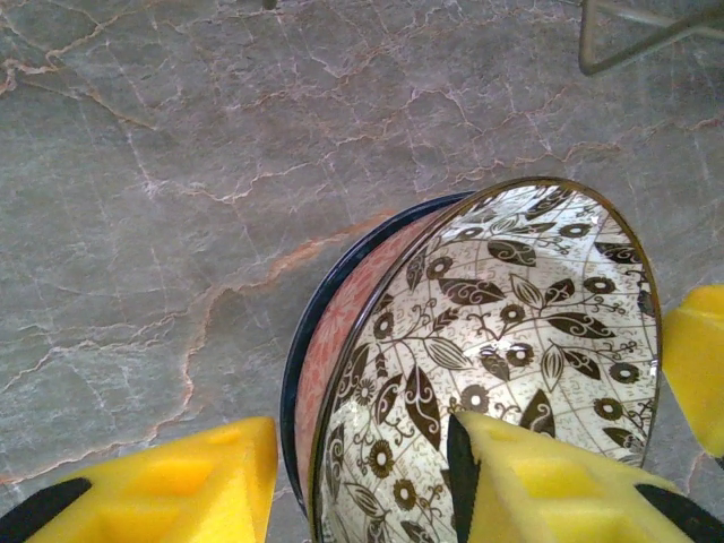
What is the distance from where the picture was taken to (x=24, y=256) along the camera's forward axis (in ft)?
0.466

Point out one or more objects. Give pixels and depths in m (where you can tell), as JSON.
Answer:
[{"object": "pink bowl", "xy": [339, 328]}, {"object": "patterned bowl", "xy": [509, 304], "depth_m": 0.150}]

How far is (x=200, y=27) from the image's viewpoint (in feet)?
0.502

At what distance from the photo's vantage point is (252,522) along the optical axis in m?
0.078

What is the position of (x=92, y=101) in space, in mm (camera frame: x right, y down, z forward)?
(-87, -56, 145)

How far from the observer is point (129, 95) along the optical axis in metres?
0.148

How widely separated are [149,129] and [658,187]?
0.719 feet

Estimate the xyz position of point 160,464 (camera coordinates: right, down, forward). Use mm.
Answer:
(-32, 31, 71)

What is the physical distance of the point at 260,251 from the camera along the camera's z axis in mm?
161

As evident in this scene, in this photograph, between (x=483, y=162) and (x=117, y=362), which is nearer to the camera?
(x=117, y=362)

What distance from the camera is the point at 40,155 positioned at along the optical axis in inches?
5.60

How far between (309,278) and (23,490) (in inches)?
4.60

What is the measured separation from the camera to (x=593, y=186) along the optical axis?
197 millimetres

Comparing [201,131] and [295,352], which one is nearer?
[295,352]

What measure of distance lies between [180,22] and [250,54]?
0.082 ft

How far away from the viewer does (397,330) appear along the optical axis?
0.143 meters

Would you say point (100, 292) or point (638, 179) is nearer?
point (100, 292)

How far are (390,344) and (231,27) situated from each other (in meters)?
0.123
